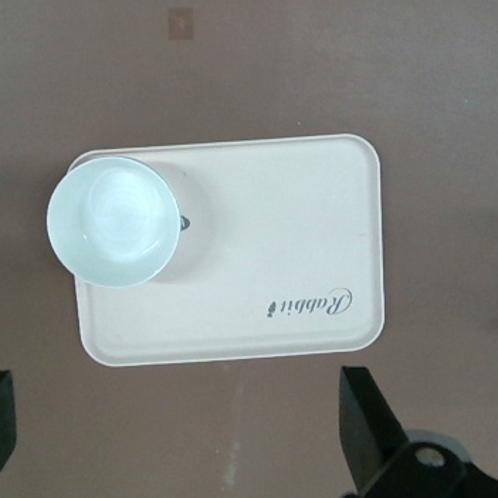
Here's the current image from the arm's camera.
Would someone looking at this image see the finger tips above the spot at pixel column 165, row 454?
Yes
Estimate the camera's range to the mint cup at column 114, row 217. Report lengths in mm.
529 mm
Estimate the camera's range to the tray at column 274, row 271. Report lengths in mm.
551 mm
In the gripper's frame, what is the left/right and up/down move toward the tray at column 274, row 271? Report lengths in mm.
Right: 70 mm; down: 72 mm
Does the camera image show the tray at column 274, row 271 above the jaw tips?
Yes
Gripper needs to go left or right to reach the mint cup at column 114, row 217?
Left
